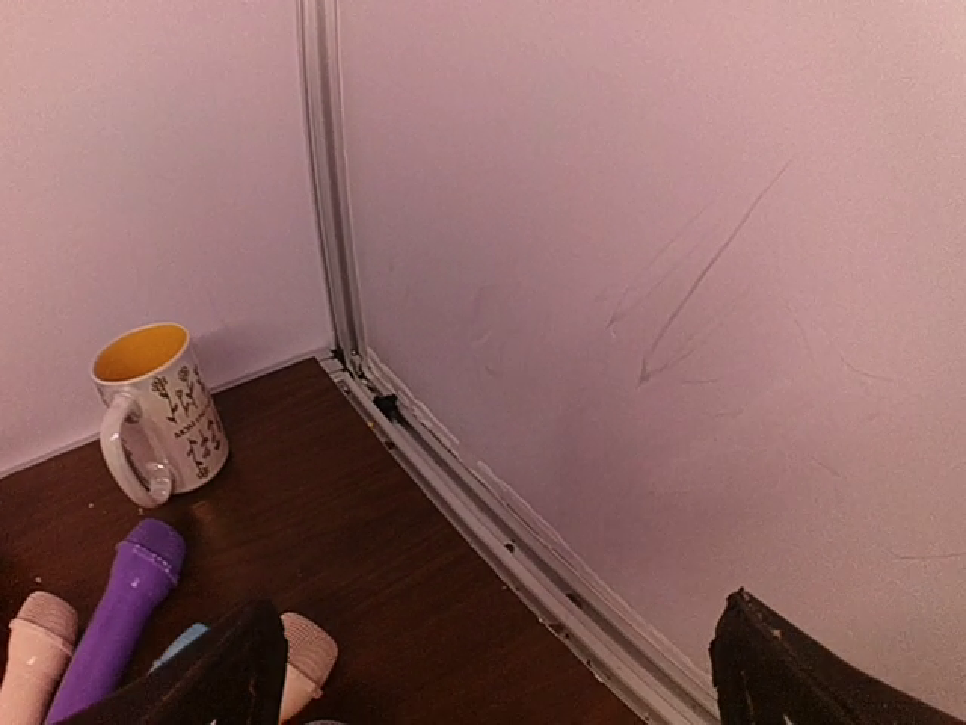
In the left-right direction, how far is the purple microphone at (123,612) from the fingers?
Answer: 23 cm to the left
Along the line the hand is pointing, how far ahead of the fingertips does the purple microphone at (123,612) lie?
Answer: around 9 cm
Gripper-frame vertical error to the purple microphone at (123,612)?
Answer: 15 cm down
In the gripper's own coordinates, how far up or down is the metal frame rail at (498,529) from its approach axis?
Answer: 19 cm down
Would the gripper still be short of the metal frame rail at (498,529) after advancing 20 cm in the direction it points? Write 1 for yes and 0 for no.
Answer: 1
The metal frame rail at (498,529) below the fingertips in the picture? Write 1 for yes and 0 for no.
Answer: 0
